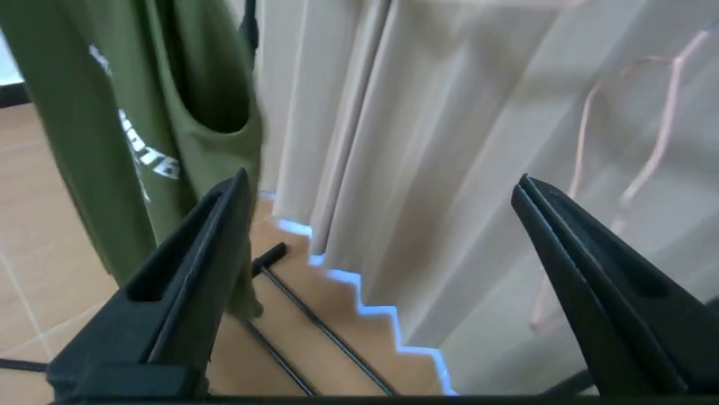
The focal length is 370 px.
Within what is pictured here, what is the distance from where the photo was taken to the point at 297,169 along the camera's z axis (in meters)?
1.002

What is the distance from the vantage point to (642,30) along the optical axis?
0.462 metres

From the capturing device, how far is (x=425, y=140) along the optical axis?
74.6 centimetres

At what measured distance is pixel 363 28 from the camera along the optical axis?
706mm

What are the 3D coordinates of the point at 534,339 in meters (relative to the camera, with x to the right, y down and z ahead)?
(0.397, 0.306, 0.824)

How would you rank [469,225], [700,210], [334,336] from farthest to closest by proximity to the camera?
[334,336] > [469,225] > [700,210]

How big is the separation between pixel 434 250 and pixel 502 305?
0.651ft

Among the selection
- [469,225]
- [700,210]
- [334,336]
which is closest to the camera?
[700,210]

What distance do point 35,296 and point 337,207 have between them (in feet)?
2.882

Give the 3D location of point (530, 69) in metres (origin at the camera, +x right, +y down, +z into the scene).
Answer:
(0.261, -0.204, 0.553)

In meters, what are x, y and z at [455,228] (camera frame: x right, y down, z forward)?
(0.223, 0.058, 0.844)

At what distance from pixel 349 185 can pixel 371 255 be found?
0.261 meters

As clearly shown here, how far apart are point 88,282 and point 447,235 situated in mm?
1029

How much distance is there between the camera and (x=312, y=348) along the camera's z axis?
3.448 ft

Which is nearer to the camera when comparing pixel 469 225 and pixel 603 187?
pixel 603 187

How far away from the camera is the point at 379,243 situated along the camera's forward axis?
3.324ft

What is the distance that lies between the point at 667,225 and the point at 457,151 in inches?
12.94

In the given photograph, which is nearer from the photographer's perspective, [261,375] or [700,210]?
[700,210]

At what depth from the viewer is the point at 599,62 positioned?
51.3 cm

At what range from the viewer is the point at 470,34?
0.587m

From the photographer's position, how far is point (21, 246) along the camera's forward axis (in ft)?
3.571

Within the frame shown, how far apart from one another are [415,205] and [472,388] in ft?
2.068
